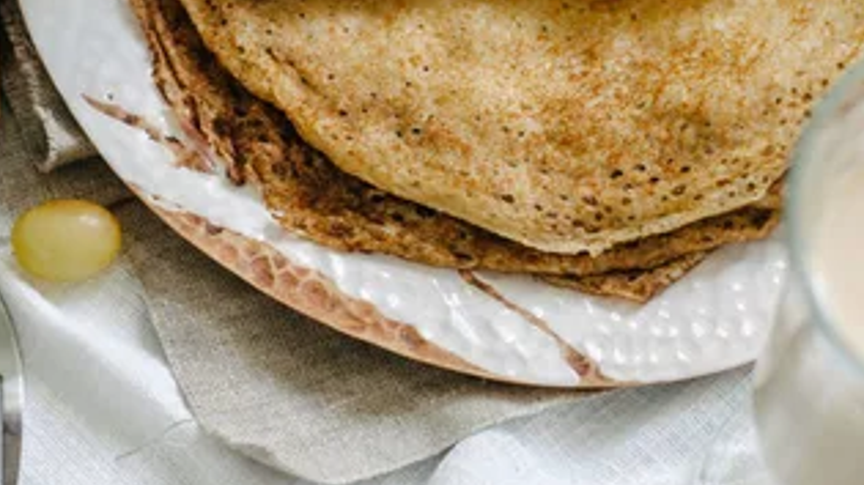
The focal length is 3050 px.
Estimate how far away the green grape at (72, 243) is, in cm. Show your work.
Opposite edges: (10, 243), (121, 243)
Real size ≈ 2.6 cm
Size in pixels = 121 - 10 = 111 px
Distance = focal length * real size / size in pixels = 3050 * 2.6 / 111 = 71.4 cm
